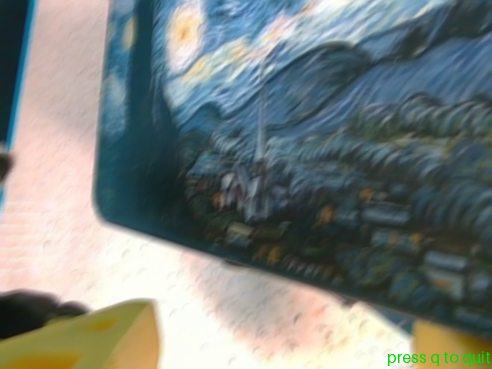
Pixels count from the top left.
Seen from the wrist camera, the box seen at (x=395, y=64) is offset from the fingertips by two centimetres right.
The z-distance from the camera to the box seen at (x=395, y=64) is eight centimetres.
